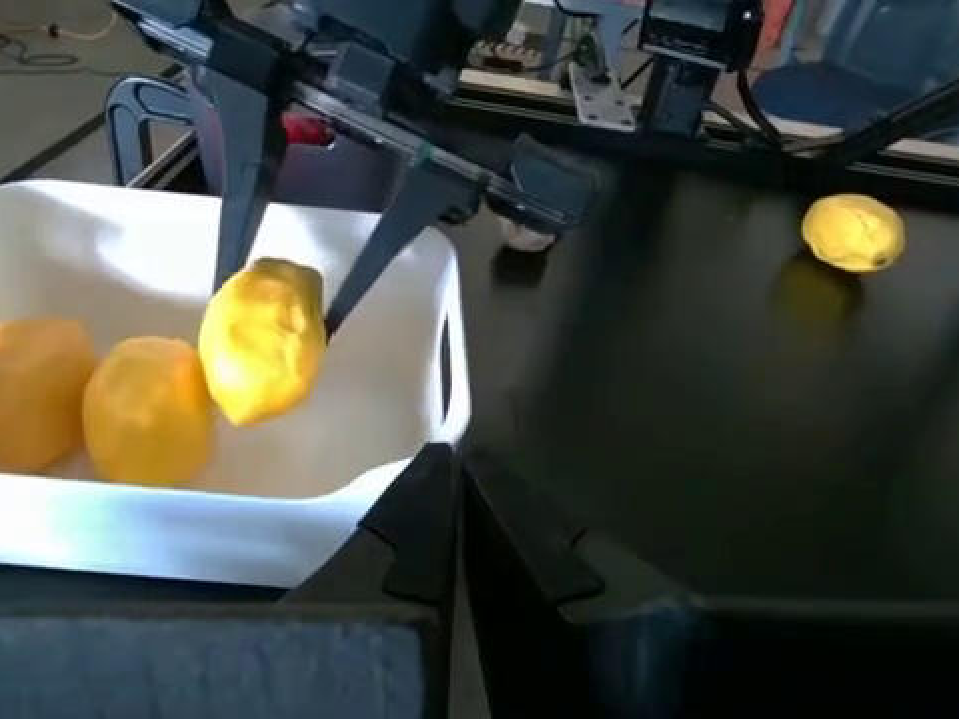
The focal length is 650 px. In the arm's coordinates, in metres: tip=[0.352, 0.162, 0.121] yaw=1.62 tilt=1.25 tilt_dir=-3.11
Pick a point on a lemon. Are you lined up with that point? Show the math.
Lemon: pixel (260, 342)
Going straight down, the gripper lands: below the picture
Offset right in the picture ≈ -0.056 m
Offset up in the picture ≈ 0.105 m
Picture right, in the arm's axes = (cos(yaw), sin(yaw)) = (cos(1.62), sin(1.62)) = (-0.049, 0.999)
Picture up, in the arm's axes = (-sin(yaw), cos(yaw)) = (-0.999, -0.049)
Move = offset right × picture right + offset up × picture up = -0.056 × (-0.049, 0.999) + 0.105 × (-0.999, -0.049) = (-0.102, -0.061) m
Goal = tip + move = (0.352, 0.162) + (-0.102, -0.061) = (0.250, 0.101) m
Distance to move = √((-0.102)² + (-0.061)²) = 0.119 m
Lined up (within 0.02 m)? 0.119 ≥ 0.02, so no
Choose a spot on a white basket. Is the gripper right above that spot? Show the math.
White basket: pixel (0, 508)
Going straight down, the gripper lands: below the picture
Offset right in the picture ≈ -0.130 m
Offset up in the picture ≈ 0.053 m
Picture right, in the arm's axes = (cos(yaw), sin(yaw)) = (cos(1.62), sin(1.62)) = (-0.049, 0.999)
Picture up, in the arm's axes = (-sin(yaw), cos(yaw)) = (-0.999, -0.049)
Move = offset right × picture right + offset up × picture up = -0.130 × (-0.049, 0.999) + 0.053 × (-0.999, -0.049) = (-0.047, -0.132) m
Goal = tip + move = (0.352, 0.162) + (-0.047, -0.132) = (0.305, 0.030) m
Distance to move = √((-0.047)² + (-0.132)²) = 0.140 m
Lined up (within 0.02 m)? 0.140 ≥ 0.02, so no
